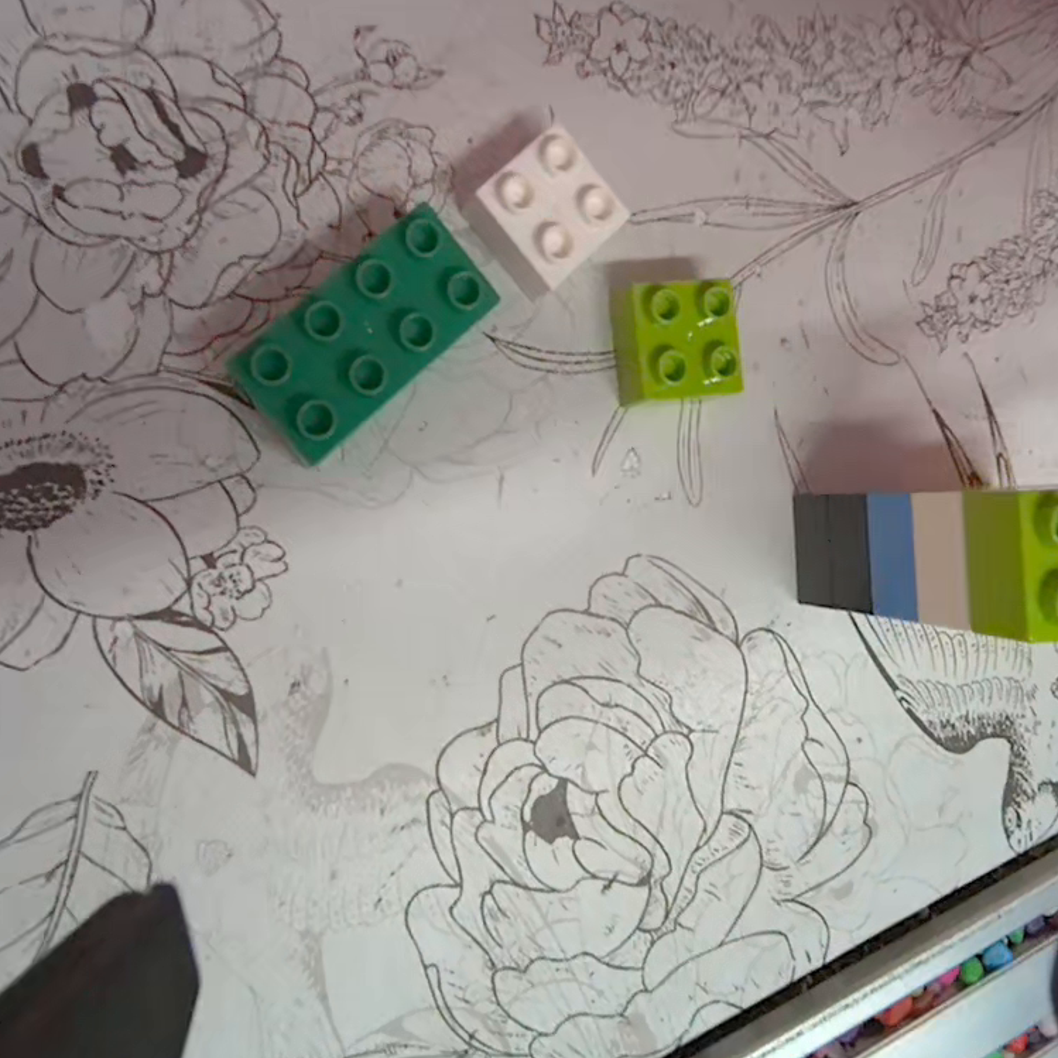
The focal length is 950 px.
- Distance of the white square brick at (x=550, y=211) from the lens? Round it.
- 0.26 meters
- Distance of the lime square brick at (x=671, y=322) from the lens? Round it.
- 0.26 meters
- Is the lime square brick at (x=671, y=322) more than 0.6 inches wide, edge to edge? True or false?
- true
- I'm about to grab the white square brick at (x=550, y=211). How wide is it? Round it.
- 0.03 meters
